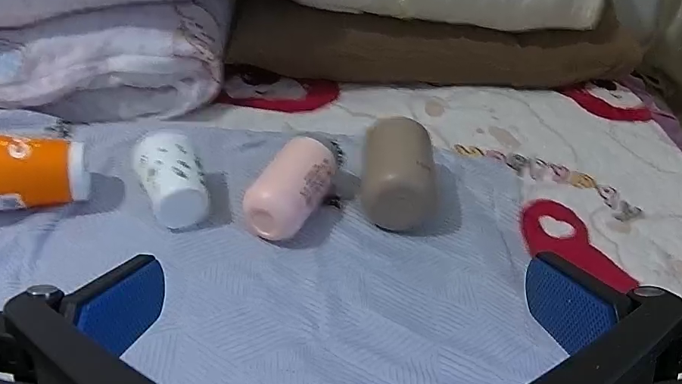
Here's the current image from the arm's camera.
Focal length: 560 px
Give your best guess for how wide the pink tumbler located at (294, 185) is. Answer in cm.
Best guess: 6.2 centimeters.

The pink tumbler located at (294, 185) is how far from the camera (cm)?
Around 52.2 centimeters.

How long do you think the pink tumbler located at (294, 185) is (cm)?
11.4 centimeters, roughly.

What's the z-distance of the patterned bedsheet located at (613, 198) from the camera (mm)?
Estimated at 675 millimeters.

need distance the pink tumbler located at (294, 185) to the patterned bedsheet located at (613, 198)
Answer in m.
Roughly 0.429 meters.

